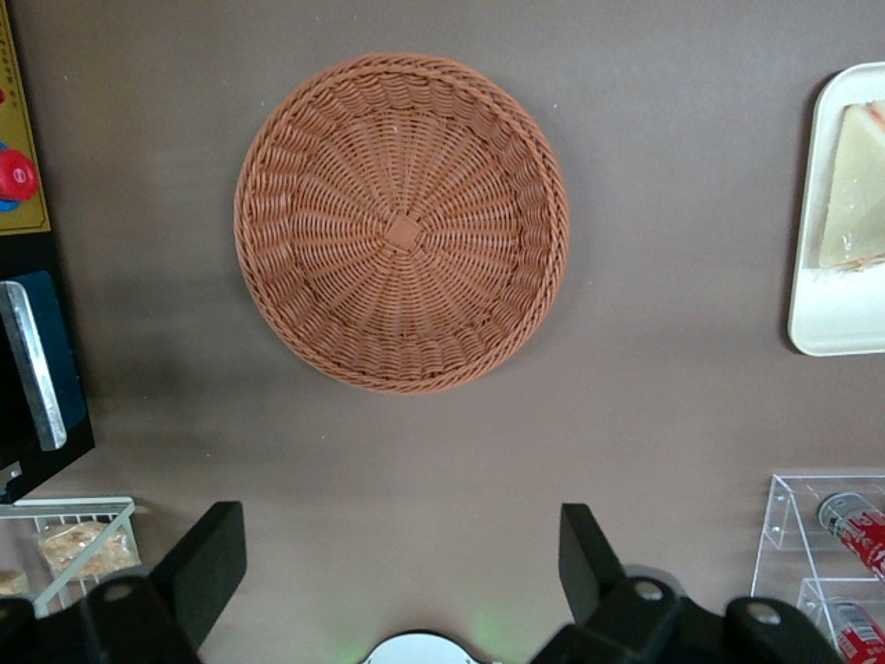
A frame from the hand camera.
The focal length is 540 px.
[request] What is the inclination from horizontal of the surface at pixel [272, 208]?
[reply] about 59°
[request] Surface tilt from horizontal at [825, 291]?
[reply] about 1°
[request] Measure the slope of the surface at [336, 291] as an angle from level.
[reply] about 2°
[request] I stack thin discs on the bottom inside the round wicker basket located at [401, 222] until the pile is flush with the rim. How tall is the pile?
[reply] about 4.4 centimeters
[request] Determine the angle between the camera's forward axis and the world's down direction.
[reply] about 17°
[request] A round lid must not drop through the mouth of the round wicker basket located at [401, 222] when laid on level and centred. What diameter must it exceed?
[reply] about 27.5 centimeters
